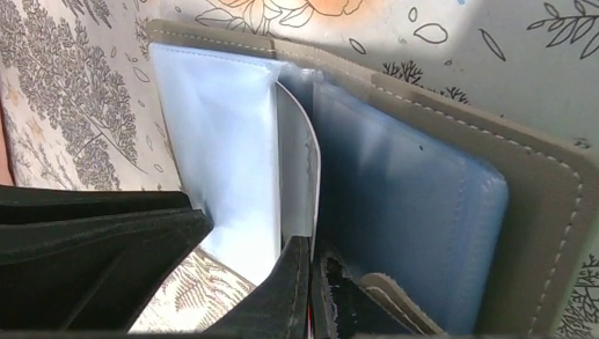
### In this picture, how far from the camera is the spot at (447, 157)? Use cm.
12.0

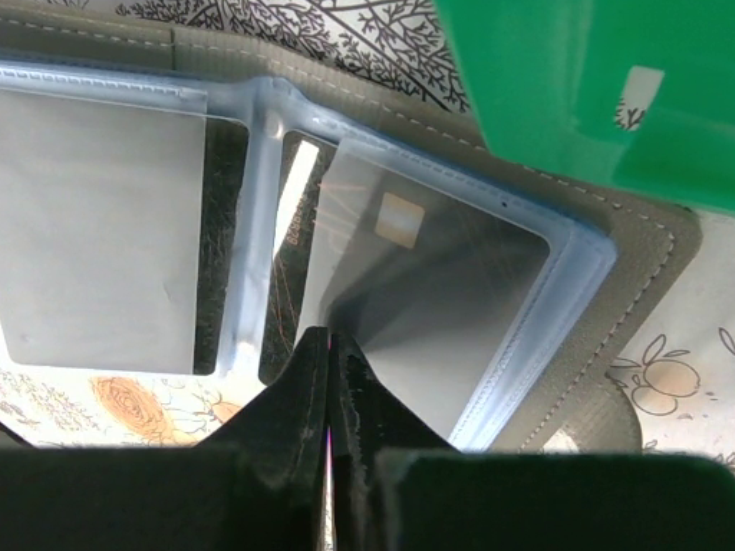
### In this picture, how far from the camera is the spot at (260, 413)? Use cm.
9.1

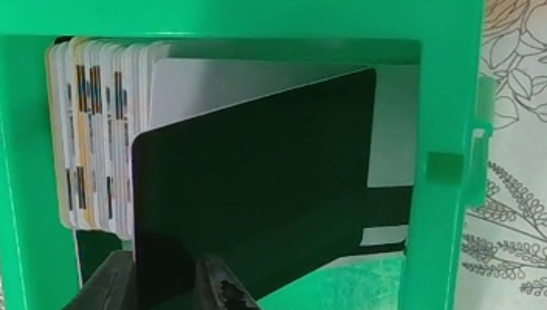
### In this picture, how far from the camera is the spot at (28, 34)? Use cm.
16.7

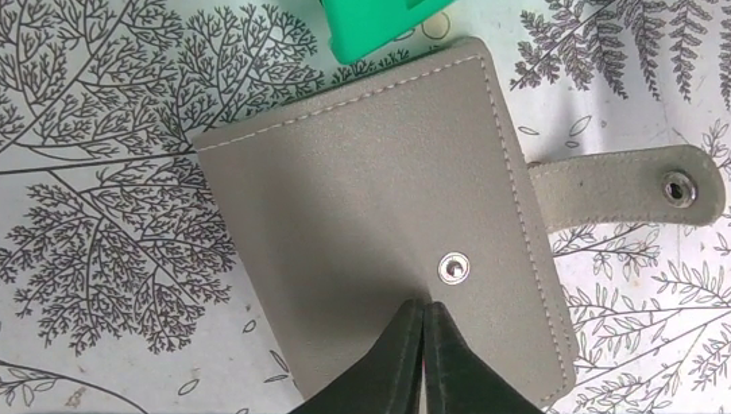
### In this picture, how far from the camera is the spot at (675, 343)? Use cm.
18.9

